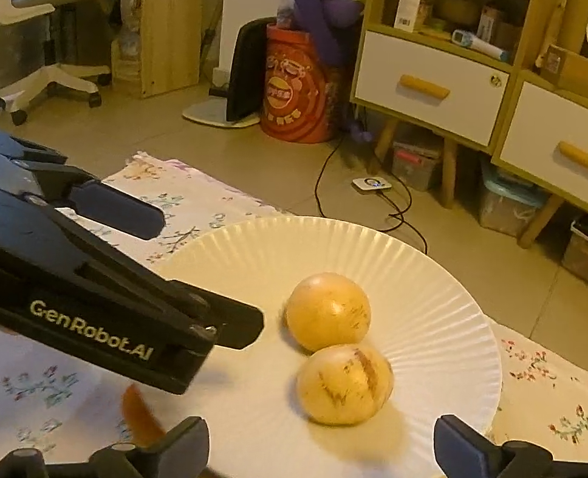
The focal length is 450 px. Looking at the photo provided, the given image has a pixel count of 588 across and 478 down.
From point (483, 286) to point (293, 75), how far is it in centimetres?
78.1

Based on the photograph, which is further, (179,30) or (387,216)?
(179,30)

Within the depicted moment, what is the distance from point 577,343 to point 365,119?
771 mm

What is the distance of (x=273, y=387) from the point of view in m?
0.247

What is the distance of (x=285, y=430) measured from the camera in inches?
8.38

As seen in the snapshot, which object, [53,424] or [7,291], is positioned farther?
[53,424]

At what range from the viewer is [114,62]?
66.62 inches

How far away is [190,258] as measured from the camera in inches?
11.13

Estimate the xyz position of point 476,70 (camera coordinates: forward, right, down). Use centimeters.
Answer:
(88.5, 38.6, -38.4)

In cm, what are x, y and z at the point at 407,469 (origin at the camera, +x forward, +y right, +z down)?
(17.9, 5.1, 10.2)

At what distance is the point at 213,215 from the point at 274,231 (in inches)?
3.82

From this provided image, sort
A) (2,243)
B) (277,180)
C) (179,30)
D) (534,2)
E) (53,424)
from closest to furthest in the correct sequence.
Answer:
(2,243)
(53,424)
(534,2)
(277,180)
(179,30)

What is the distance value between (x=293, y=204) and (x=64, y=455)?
0.881 metres

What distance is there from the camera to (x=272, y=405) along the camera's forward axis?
23.3 cm

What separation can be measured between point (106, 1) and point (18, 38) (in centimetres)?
49.3

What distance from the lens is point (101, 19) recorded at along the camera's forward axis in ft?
5.437

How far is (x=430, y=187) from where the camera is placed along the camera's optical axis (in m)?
1.167

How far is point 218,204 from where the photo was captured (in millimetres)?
409

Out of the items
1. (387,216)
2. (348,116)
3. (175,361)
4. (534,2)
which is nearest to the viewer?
(175,361)

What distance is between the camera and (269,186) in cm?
111.2

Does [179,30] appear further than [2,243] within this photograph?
Yes

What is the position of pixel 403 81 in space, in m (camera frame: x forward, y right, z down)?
(1.003, 0.249, -0.380)

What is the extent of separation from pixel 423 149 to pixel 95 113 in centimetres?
116.5
